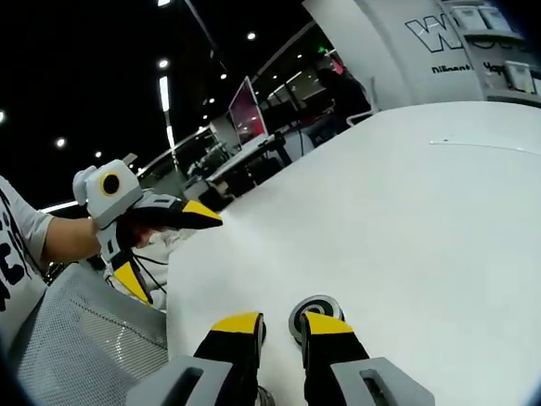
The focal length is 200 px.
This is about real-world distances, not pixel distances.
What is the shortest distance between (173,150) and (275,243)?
4.822 metres

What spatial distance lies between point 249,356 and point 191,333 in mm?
186

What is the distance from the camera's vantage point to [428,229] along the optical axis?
5.83 inches

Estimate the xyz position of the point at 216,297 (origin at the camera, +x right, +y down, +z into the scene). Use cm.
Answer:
(-7.3, 12.4, 23.1)

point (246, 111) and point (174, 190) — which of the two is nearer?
point (246, 111)

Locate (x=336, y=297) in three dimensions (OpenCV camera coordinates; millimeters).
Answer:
(57, 82, 149)

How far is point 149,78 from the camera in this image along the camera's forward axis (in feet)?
6.385

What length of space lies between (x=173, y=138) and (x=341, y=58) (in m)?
4.007

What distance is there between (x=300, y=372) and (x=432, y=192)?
245 mm

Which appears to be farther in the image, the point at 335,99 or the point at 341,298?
the point at 335,99

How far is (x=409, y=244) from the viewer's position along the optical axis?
0.149 meters

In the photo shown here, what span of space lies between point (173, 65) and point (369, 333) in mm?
3203

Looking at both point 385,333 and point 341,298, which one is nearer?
point 385,333

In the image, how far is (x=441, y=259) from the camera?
0.373 feet

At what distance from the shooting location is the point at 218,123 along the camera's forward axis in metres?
4.526

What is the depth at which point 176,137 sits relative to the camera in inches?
166.95

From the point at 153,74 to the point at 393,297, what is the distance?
3.132 m

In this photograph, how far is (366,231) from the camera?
0.201 metres

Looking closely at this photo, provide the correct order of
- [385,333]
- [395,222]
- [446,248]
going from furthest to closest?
[395,222], [446,248], [385,333]

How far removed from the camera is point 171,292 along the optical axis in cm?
30.4

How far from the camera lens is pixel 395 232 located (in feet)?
0.567

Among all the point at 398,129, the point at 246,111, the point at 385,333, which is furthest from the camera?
the point at 246,111

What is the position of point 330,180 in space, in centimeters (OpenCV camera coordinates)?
(12.0, -4.5, 37.7)
